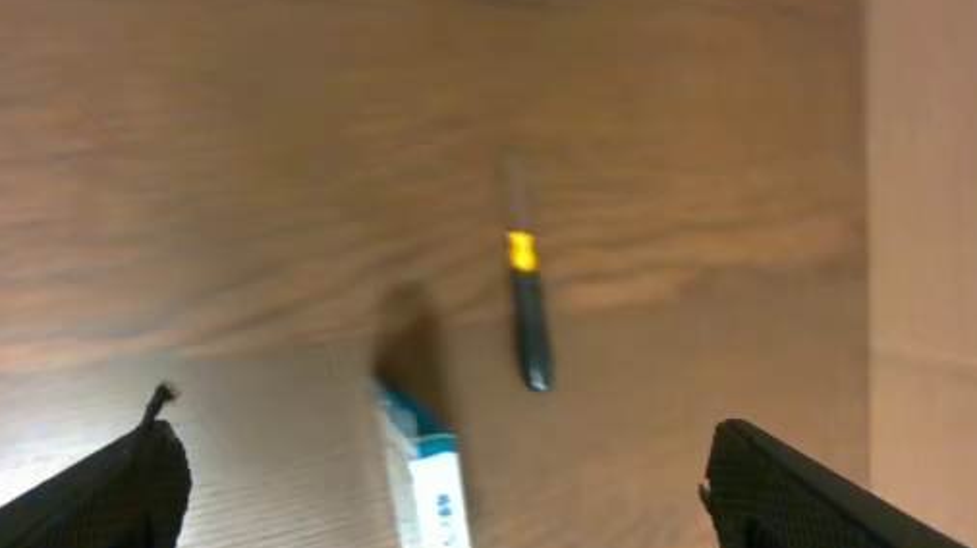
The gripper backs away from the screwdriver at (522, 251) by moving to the left.
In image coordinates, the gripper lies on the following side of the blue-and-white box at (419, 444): right.
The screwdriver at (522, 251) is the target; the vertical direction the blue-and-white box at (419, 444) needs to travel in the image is up.
